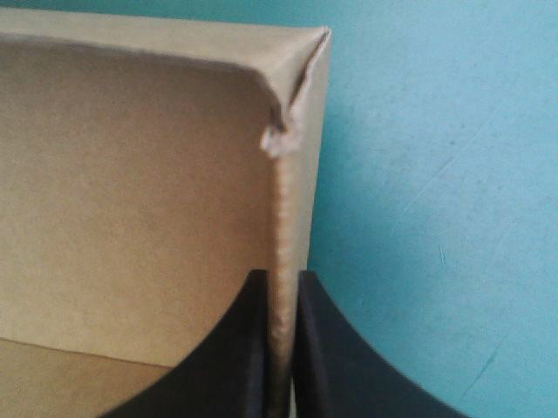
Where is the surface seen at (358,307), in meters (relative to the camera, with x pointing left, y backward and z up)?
(-0.041, -0.221, -0.061)

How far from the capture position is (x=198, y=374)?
0.231ft

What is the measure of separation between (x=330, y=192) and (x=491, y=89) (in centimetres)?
9.3

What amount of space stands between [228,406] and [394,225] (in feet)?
0.564

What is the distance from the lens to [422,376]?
0.215 metres

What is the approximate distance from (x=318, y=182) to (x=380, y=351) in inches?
3.59

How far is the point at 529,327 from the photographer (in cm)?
20.8

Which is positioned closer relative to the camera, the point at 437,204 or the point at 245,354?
the point at 245,354

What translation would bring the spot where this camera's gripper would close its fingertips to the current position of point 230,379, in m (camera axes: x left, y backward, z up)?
(0.009, 0.053, 0.002)

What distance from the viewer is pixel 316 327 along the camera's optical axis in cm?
8.8

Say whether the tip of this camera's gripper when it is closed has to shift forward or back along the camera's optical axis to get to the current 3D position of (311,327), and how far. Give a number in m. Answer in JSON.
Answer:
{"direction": "back", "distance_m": 0.034}

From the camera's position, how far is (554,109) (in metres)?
0.208

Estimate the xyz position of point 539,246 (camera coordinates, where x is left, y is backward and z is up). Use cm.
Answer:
(-12.5, -20.8, -2.7)

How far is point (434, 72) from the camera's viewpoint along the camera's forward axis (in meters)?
0.217

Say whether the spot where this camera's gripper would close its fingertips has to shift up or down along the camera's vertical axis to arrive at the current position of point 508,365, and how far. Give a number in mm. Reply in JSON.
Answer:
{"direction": "down", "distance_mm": 53}

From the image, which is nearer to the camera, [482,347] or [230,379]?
[230,379]

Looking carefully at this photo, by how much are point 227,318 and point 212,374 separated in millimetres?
21

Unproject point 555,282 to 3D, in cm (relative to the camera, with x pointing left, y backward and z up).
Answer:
(-13.2, -20.6, -4.5)

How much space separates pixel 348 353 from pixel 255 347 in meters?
0.017

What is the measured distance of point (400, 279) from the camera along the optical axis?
21.8cm

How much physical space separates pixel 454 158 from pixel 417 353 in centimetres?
9.9

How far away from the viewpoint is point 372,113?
221 mm

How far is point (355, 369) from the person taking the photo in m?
0.073

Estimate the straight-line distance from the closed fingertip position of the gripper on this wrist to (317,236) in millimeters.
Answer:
105
